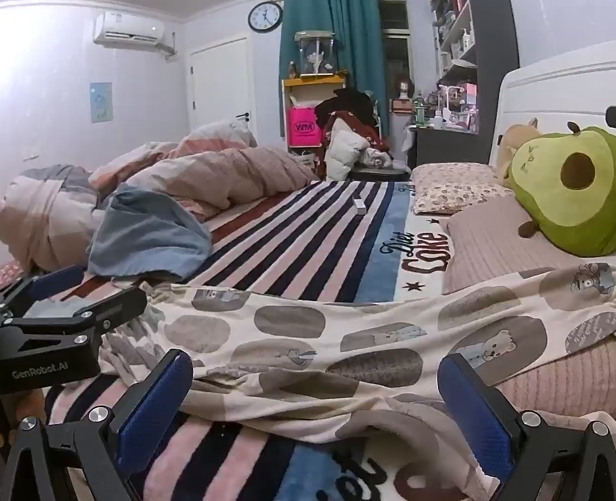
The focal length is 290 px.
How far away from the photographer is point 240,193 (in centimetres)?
104.3

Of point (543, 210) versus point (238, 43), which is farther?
point (238, 43)

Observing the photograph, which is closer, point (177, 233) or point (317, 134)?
point (177, 233)

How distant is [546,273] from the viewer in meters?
0.280

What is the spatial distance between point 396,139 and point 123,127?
9.387 ft

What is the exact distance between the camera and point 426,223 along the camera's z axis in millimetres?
807

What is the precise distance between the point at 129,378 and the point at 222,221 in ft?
2.254

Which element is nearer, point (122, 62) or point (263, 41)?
point (122, 62)

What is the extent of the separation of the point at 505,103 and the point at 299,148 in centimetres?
214.9

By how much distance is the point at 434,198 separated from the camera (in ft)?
2.838

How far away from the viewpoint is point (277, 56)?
2773mm

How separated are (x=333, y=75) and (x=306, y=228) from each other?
2.362m

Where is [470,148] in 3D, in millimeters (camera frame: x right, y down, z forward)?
(833, -542, 1285)

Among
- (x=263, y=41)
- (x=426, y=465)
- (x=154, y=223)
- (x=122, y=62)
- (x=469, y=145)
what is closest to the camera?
(x=426, y=465)

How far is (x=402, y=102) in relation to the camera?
2642mm

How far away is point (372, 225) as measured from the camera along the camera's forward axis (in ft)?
2.703

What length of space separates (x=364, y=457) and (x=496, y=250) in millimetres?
417

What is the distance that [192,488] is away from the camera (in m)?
0.189

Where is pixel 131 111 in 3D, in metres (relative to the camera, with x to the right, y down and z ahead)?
(-1.860, -1.502, 2.433)

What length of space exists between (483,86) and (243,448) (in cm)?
167.0

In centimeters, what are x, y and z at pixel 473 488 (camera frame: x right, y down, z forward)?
(13.9, 19.6, 15.3)

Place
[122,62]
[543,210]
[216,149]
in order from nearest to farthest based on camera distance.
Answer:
[543,210], [216,149], [122,62]

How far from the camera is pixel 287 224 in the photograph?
88.2 cm
